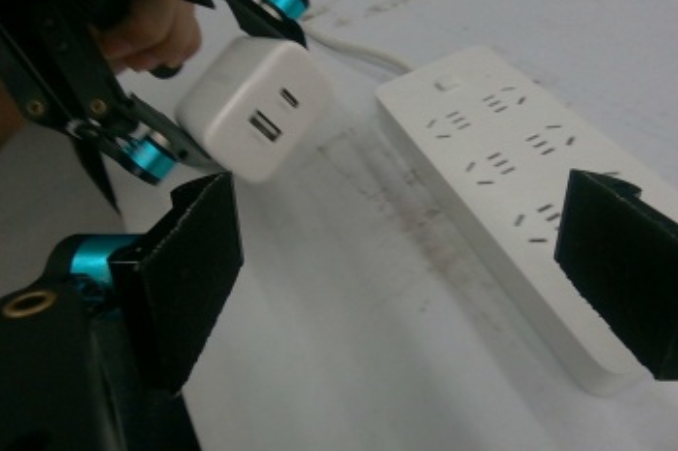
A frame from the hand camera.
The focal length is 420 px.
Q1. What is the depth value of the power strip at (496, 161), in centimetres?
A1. 22.5

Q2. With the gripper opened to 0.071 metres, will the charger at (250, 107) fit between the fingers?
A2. yes

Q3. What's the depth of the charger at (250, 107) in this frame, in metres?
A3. 0.136

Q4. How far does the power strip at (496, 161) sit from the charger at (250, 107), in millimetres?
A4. 139

